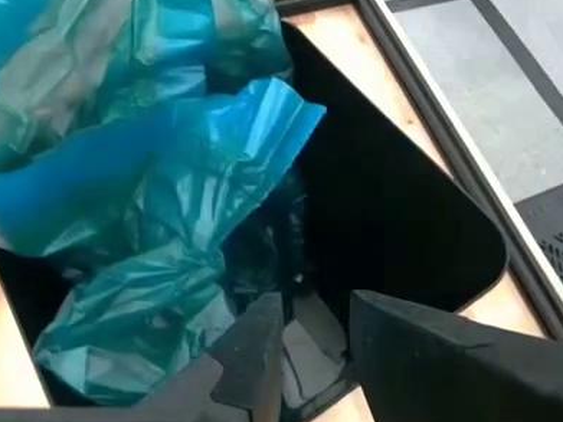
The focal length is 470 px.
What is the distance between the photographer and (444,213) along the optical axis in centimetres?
22.8

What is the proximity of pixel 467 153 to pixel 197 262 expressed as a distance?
15.71 inches

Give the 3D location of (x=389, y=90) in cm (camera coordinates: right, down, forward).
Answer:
(12.6, -14.2, 55.3)

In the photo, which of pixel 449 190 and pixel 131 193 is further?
pixel 449 190

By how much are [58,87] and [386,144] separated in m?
0.156

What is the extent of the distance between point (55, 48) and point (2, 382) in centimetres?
33.1

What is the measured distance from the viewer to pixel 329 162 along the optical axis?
0.982ft

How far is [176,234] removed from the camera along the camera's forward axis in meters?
0.179

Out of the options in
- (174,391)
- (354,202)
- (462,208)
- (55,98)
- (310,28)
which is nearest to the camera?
(174,391)

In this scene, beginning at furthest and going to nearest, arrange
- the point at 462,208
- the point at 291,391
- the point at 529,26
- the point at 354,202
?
the point at 529,26, the point at 291,391, the point at 354,202, the point at 462,208

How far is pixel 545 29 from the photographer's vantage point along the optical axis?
5.786 feet

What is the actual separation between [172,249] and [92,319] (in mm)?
40

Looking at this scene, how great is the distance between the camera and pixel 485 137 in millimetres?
1510

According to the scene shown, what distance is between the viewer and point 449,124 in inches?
20.25

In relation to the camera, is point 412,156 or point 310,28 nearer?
point 412,156

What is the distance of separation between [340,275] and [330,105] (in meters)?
0.153

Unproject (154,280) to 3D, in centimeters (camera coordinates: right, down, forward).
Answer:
(-4.8, 2.6, 17.6)

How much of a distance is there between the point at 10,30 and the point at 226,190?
10.7cm

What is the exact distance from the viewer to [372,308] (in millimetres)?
90

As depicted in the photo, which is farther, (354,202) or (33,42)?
(354,202)

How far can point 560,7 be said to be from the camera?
1.823 meters

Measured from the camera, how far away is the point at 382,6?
0.602m

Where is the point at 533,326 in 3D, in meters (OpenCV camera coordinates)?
(0.227, 0.104, 0.419)
